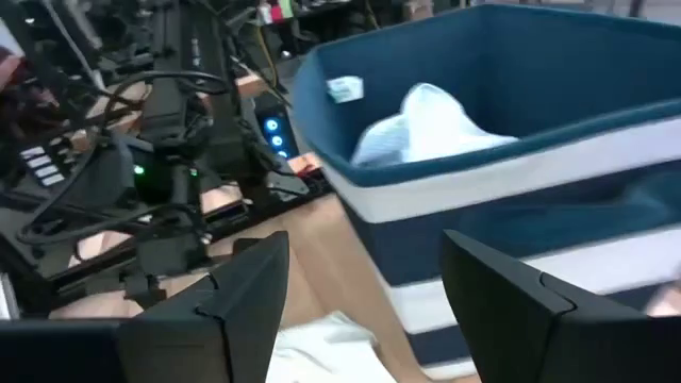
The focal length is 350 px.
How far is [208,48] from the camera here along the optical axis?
497 mm

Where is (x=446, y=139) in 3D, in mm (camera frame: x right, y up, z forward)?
(120, 58, 379)

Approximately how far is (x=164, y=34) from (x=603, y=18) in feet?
1.56

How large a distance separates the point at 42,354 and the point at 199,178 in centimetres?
40.9

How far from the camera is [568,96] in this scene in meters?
0.38

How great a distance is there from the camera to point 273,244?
94mm

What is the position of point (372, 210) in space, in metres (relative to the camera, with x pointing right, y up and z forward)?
(0.020, -0.010, 0.194)

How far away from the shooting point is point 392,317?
0.40 metres

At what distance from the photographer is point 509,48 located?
454 mm

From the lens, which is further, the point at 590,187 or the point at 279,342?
the point at 279,342

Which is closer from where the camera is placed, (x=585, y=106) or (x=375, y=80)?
(x=585, y=106)

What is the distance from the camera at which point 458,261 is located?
90mm

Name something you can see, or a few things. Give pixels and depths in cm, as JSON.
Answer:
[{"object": "small white tag", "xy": [346, 87], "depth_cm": 49.1}]

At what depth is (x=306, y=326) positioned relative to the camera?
1.258 feet

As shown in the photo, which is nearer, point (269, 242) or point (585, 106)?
point (269, 242)

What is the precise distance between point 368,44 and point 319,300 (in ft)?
1.16

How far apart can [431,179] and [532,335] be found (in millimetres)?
124

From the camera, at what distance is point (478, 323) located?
0.08m
